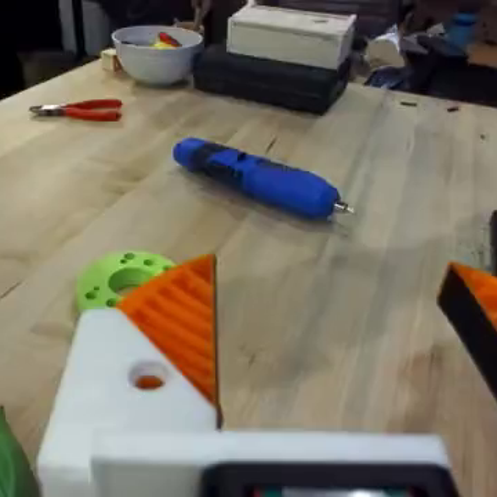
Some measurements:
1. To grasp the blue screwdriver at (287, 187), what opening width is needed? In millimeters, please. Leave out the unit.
45
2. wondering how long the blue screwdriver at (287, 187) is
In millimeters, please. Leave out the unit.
217
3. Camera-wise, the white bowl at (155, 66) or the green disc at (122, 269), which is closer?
green disc
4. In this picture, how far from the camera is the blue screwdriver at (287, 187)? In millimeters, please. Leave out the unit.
522
